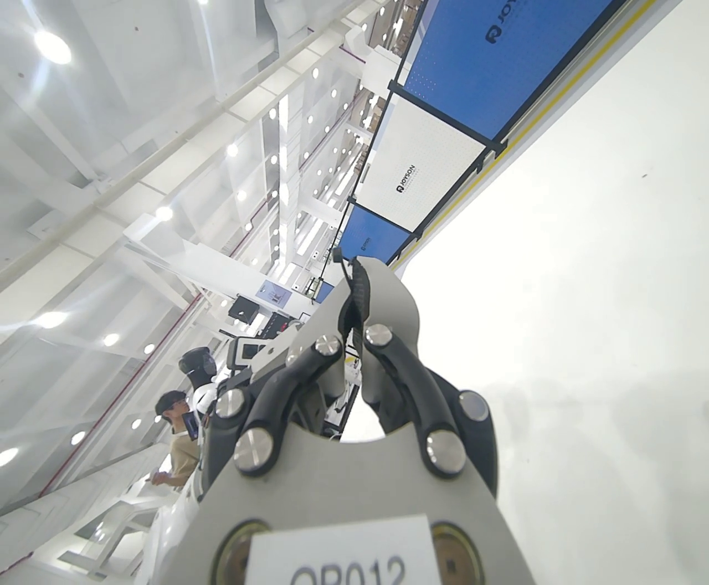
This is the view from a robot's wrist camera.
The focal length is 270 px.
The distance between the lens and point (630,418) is 14 cm.
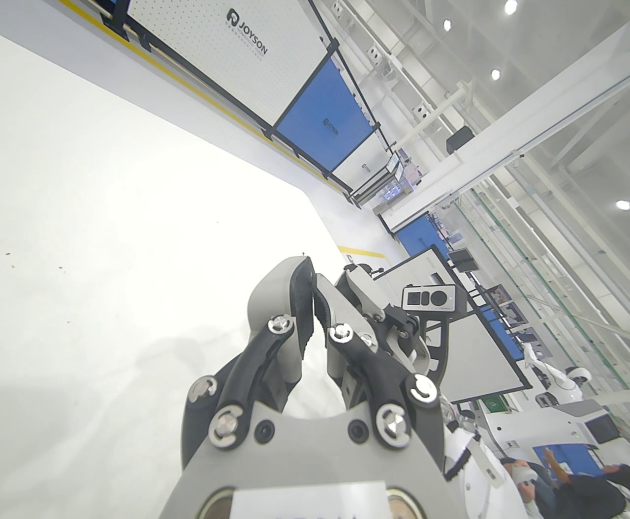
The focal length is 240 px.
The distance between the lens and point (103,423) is 16 cm.
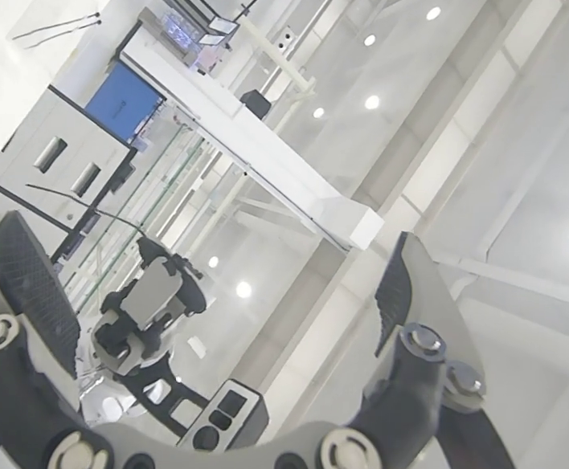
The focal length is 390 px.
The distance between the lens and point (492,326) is 379 cm.
